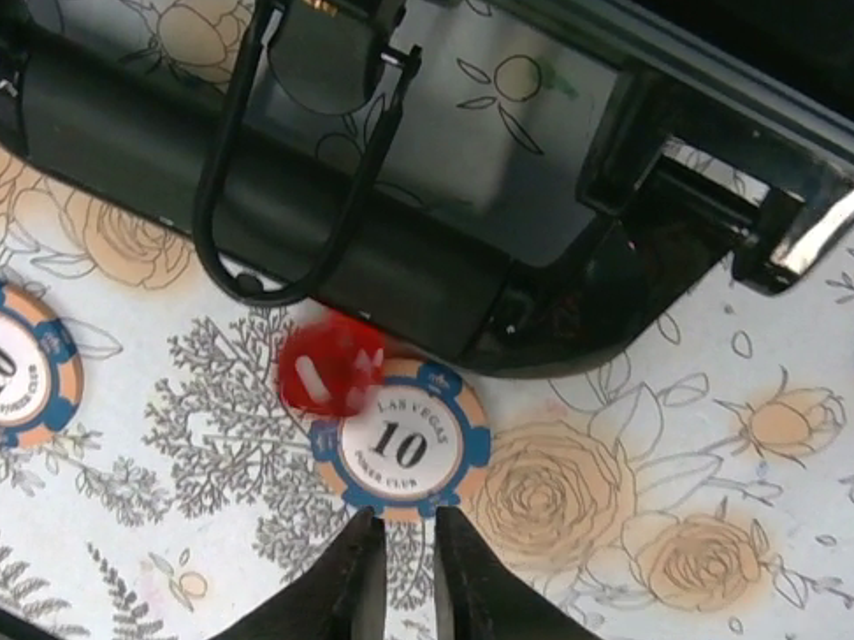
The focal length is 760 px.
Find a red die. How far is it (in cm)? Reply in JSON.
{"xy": [331, 359], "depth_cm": 15.9}
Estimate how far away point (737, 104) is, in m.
0.093
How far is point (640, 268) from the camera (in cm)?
11.9
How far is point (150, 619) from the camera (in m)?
0.200
